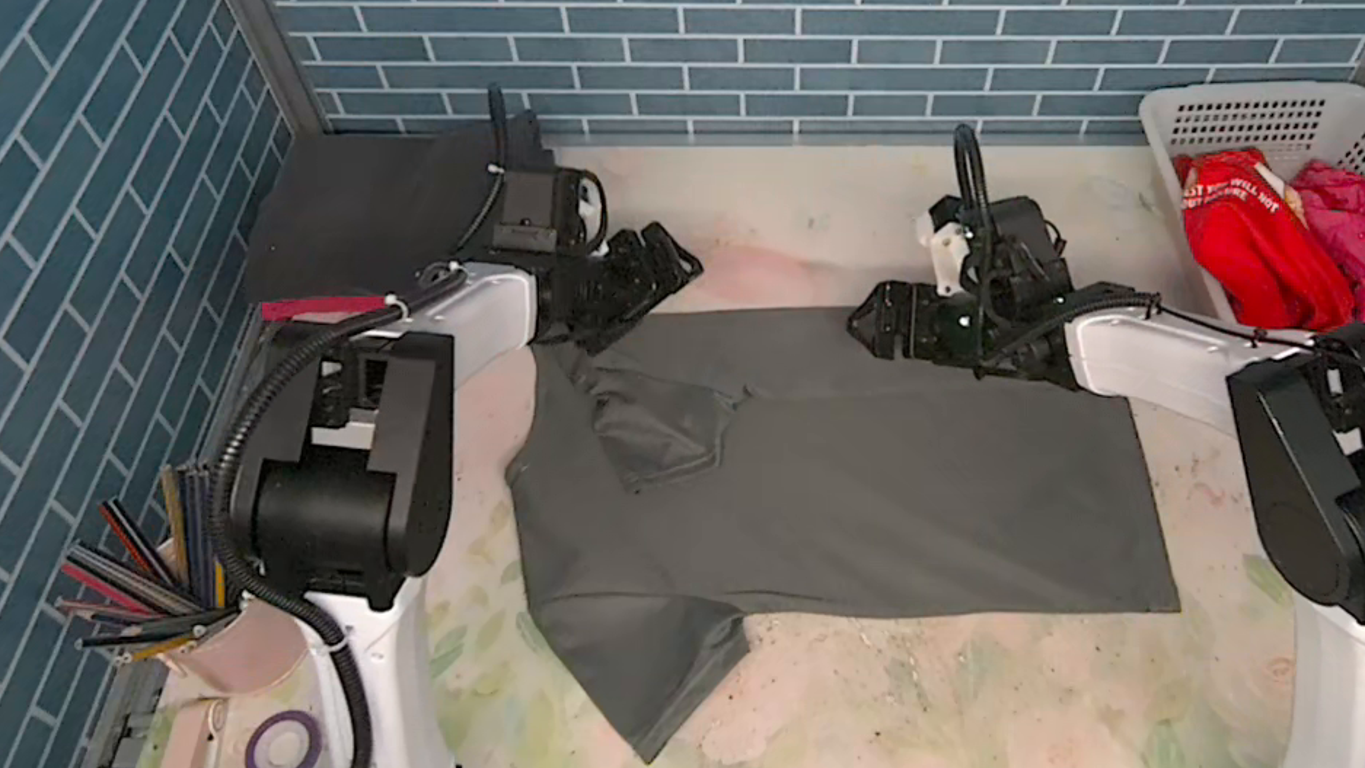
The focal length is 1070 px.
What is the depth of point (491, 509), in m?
0.947
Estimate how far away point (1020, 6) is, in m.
1.125
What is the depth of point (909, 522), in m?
0.935
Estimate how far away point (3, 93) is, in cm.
76.1
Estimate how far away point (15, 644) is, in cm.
78.4
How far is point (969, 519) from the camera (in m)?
0.940
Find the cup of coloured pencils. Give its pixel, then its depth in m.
(188, 608), 0.804 m
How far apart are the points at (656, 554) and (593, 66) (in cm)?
54.1
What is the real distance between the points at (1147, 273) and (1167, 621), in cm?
37.8
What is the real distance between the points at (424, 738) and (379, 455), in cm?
21.6
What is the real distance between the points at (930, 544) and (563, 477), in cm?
33.1
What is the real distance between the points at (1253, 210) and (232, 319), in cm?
99.3
